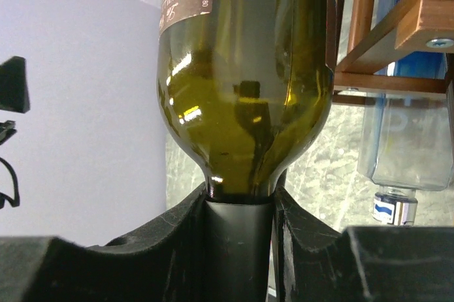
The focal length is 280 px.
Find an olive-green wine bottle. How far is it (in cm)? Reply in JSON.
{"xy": [245, 78], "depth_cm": 9.4}
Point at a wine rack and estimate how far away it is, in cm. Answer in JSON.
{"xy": [445, 26], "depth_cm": 7.5}
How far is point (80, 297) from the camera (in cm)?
4.1
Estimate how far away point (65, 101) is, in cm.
72.6
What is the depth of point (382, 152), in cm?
22.3
